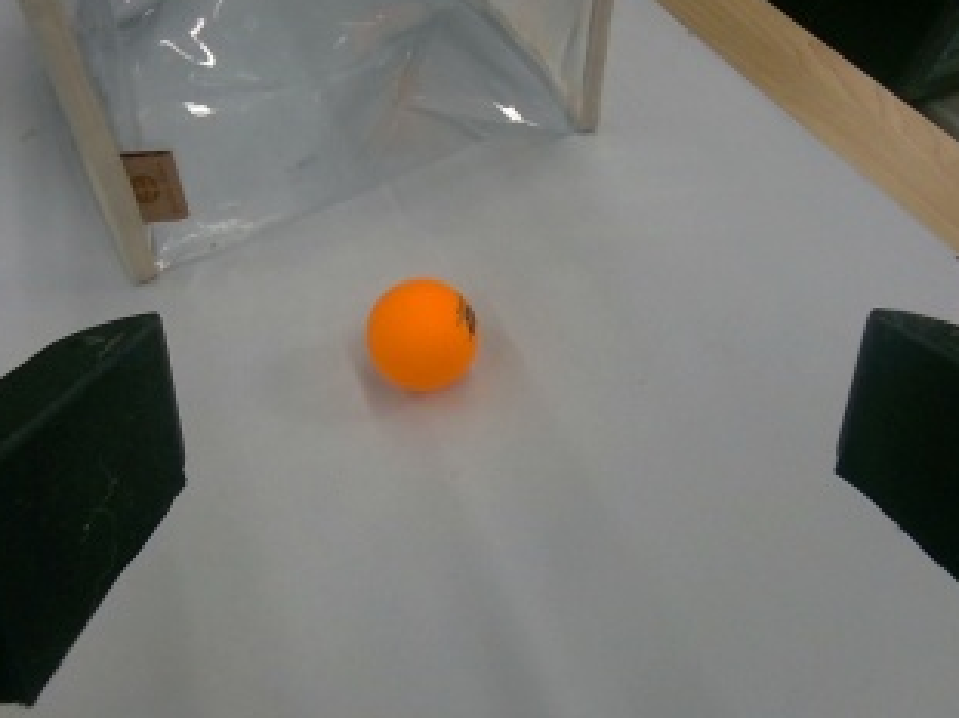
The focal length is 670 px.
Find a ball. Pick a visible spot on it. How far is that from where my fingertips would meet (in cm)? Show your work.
Where the fingertips would meet: at (514, 387), depth ≈ 11.2 cm
Ball: at (423, 337), depth ≈ 22.8 cm
Ahead = object depth − fingertip depth = 22.8 − 11.2 = 11.6 cm
Right of the fingertips ≈ -2.1 cm
Down from the fingertips ≈ -1.0 cm
Total distance = √(ahead² + right² + down²) = √(11.6² + (-2.1)² + (-1.0)²) = 11.8 cm
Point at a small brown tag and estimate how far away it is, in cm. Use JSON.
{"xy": [152, 183], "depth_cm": 24.9}
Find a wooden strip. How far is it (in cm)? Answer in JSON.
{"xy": [920, 164], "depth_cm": 36.2}
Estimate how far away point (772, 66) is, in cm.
41.3
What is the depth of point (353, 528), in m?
0.22
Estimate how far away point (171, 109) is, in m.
0.35
